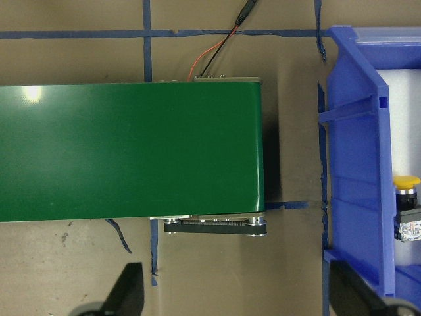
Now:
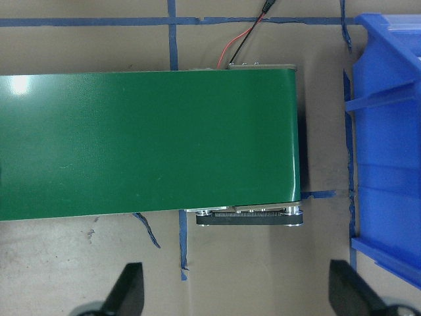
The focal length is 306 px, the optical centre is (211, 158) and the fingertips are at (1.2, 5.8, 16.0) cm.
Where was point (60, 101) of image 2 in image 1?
[41, 111]
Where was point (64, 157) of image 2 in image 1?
[46, 164]
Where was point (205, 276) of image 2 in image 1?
[175, 282]
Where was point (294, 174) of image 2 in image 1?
[258, 185]
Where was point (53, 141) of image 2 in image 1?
[37, 149]
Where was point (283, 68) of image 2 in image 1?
[249, 81]
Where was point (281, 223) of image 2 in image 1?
[246, 233]
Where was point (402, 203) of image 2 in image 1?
[367, 217]
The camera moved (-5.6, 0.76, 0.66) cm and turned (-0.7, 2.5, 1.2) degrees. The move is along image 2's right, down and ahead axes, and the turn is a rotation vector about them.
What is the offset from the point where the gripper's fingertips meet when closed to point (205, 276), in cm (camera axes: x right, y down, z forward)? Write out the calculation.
Match in image 1: (175, 282)
Lens distortion: small
With the camera's turn undone = (175, 282) rotated by (0.7, -2.5, -1.2) degrees = (164, 279)
Shift in x = 164 - 205 = -41 px
Pixels from centre = 164 - 211 = -47 px
Depth = (focal length × move right - pixels from centre × move ahead) / shift = (306 × (-5.6) - (-47) × 0.66) / (-41) = (-1713.6 - (-31.02)) / (-41) = -1682.58 / (-41) = 41.0 cm
Right of the camera = (x - centre x) × depth / focal length = (205 - 211) × 41.0 / 306 = -0.8 cm
Down from the camera = (y - centre y) × depth / focal length = (276 - 158) × 41.0 / 306 = 15.8 cm
Offset = (right, down, depth) - fingertips = (-0.8, 15.8, 41.0) - (1.2, 5.8, 16.0) = (-2.0, 10.0, 25.0) cm
Between the fingers? no
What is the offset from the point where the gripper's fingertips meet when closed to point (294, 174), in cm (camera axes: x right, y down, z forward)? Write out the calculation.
Match in image 1: (258, 185)
Lens distortion: small
With the camera's turn undone = (258, 185) rotated by (0.7, -2.5, -1.2) degrees = (245, 180)
Shift in x = 245 - 294 = -49 px
Pixels from centre = 245 - 211 = 34 px
Depth = (focal length × move right - pixels from centre × move ahead) / shift = (306 × (-5.6) - 34 × 0.66) / (-49) = (-1713.6 - 22.44) / (-49) = -1736.04 / (-49) = 35.4 cm
Right of the camera = (x - centre x) × depth / focal length = (294 - 211) × 35.4 / 306 = 9.6 cm
Down from the camera = (y - centre y) × depth / focal length = (174 - 158) × 35.4 / 306 = 1.9 cm
Offset = (right, down, depth) - fingertips = (9.6, 1.9, 35.4) - (1.2, 5.8, 16.0) = (8.4, -3.9, 19.4) cm
Between the fingers? no
